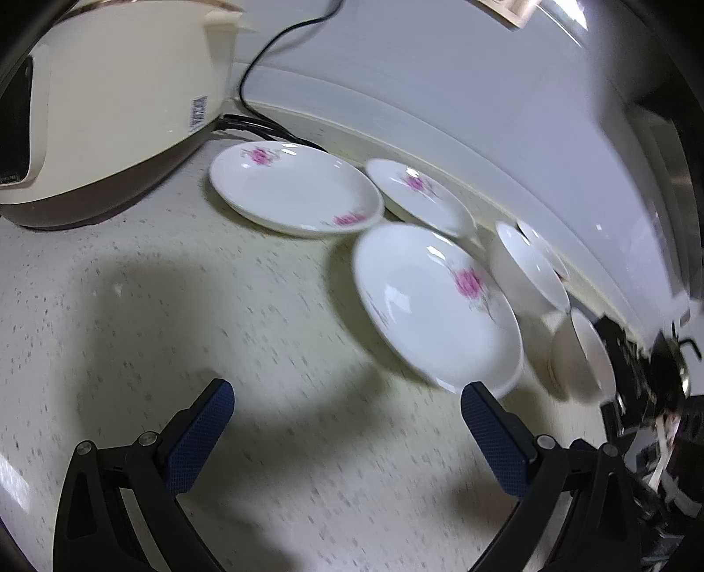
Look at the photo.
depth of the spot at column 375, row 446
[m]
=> Close to 0.116 metres.
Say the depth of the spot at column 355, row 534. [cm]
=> Close to 8.5 centimetres.
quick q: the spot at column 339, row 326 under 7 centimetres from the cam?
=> No
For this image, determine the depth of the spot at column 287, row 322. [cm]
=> Close to 14.1 centimetres.
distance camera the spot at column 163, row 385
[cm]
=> Its depth is about 9.4 centimetres.
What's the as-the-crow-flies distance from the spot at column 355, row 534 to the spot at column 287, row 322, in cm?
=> That's roughly 11.1 centimetres.
